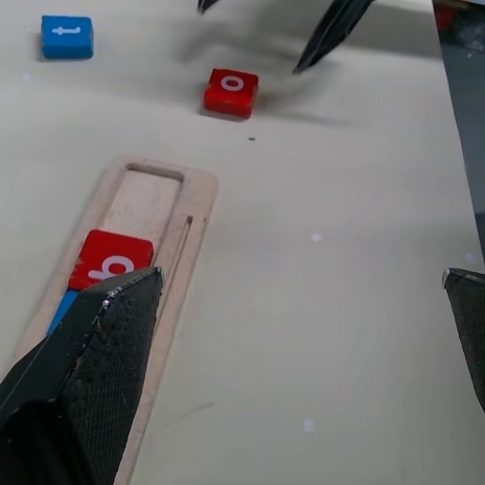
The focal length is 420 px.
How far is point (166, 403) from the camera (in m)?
0.168
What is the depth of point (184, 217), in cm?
21.0
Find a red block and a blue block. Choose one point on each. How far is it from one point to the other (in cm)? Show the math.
Red block: pixel (230, 93), depth ≈ 25.1 cm
Blue block: pixel (68, 36), depth ≈ 25.2 cm
Gap in the image plane ≈ 10.6 cm
Depth gap = 25.2 - 25.1 = 0.1 cm
Straight-line distance = sqrt(gap in the image plane^2 + depth gap^2) = sqrt(10.6^2 + 0.1^2) = 10.6 cm
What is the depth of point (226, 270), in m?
0.202
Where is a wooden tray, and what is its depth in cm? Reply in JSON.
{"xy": [158, 203], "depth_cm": 21.4}
